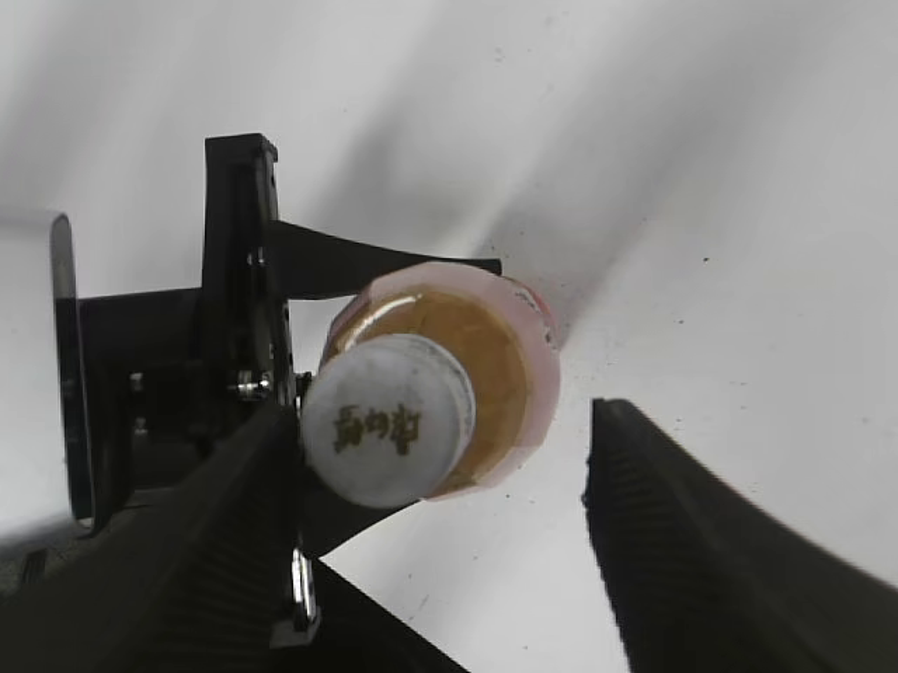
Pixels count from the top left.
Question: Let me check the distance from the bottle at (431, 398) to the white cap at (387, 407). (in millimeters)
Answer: 8 mm

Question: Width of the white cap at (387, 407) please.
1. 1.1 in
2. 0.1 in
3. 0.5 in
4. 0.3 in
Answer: 1. 1.1 in

